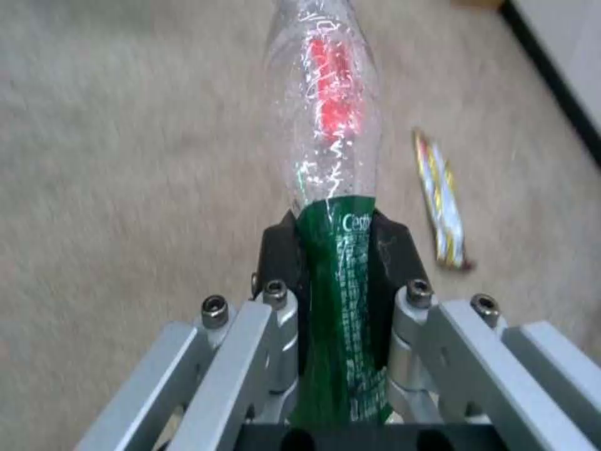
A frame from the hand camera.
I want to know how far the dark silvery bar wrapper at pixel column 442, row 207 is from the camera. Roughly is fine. ~51 centimetres
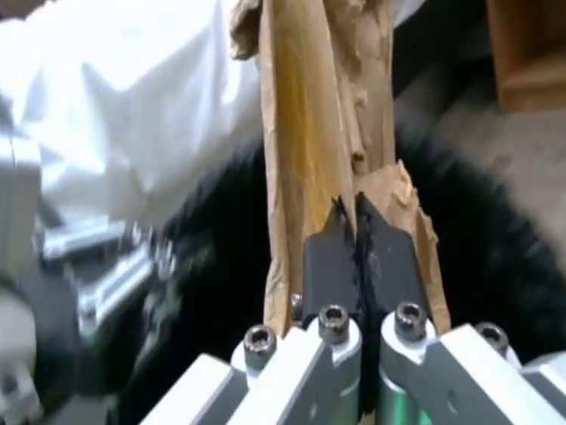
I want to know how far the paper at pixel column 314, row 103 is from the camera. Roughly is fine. ~14 centimetres
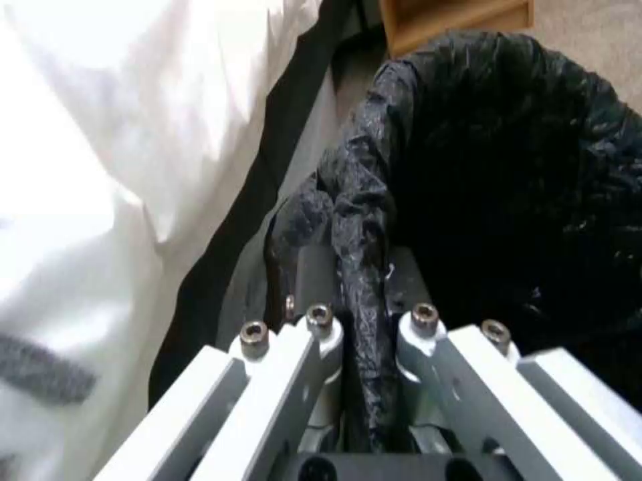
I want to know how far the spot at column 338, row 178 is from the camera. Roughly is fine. ~13 centimetres
